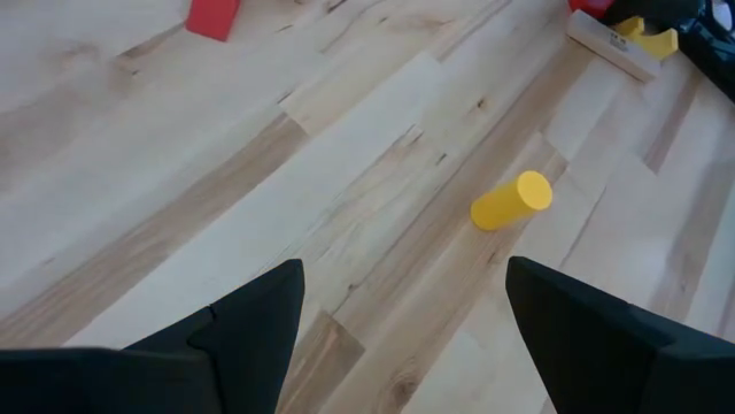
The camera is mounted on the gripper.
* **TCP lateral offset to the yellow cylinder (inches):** 3.5 right
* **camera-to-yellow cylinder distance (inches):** 10.3
